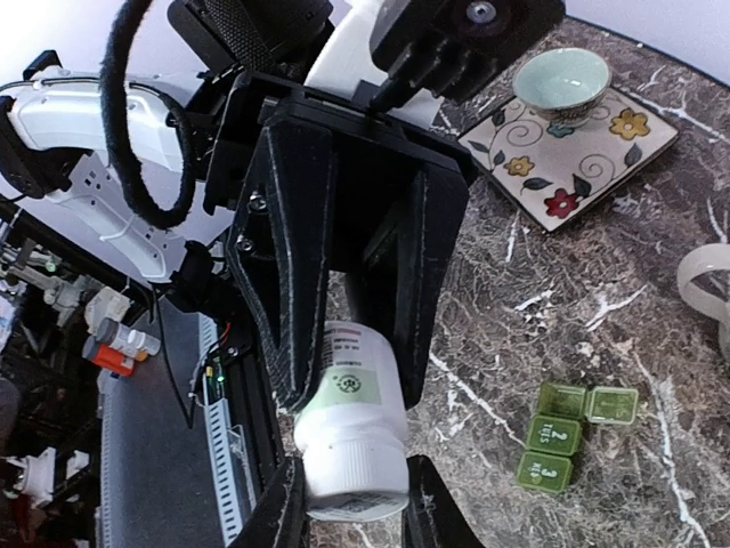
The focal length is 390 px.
the point at (x=565, y=486) distance from lens: 23 centimetres
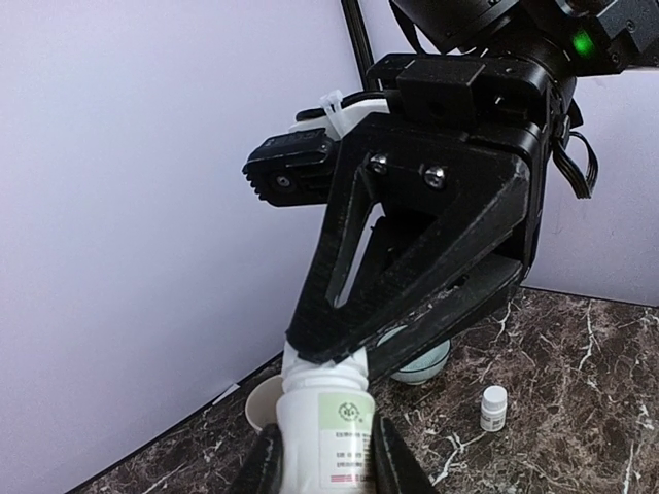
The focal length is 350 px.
the point at (x=393, y=42) distance from lens: 71 centimetres
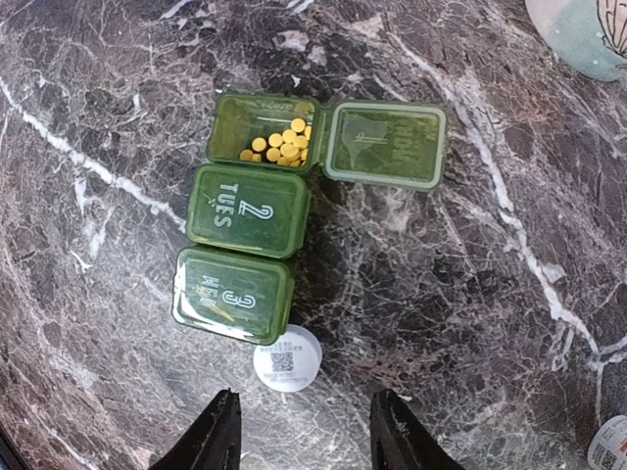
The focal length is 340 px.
the point at (x=61, y=290) distance from lens: 15 centimetres
